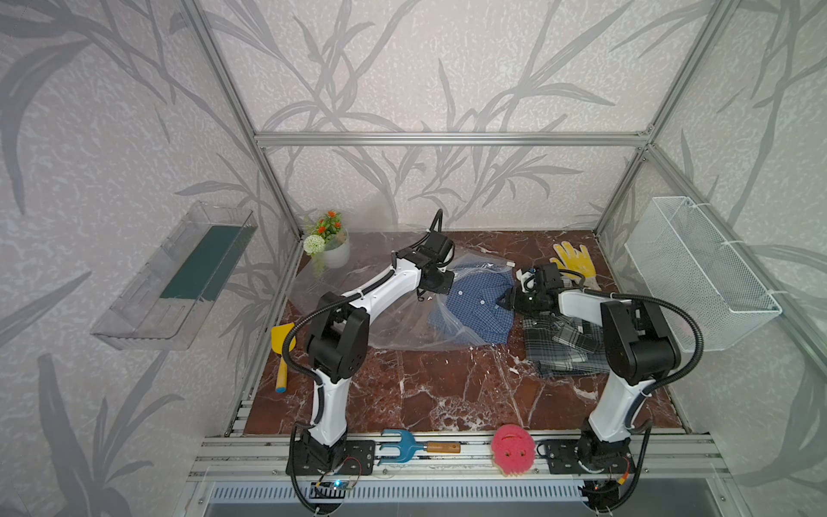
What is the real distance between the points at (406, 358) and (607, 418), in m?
0.51
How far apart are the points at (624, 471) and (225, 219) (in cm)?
118.1
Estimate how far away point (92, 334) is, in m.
0.53
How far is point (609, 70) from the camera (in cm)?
83.6
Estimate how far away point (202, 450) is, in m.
0.77
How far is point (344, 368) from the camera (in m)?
0.52
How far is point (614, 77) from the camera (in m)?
0.85
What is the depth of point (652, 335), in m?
0.54
